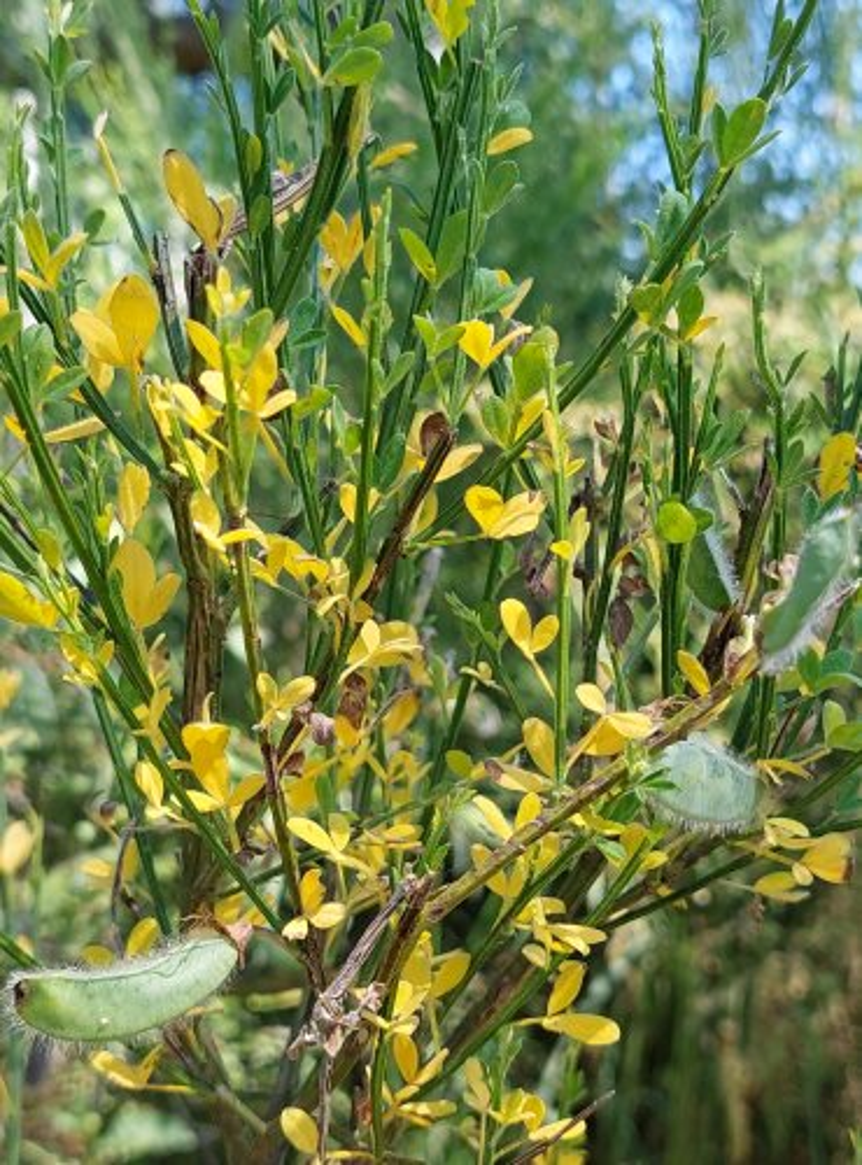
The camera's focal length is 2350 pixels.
### Judging by the image, how wide do you think the green seed pod @ 704,788 is, in inches? Number only.
0.5

### camera to the small green leaf @ 450,245 distance pls
In inches, please. Number only.
13.6

### What's the z-distance of the green seed pod @ 704,788 from the camera, in inches? Number only.
13.4

### Guess the length of the small green leaf @ 450,245. In inches, please. Number only.
0.4

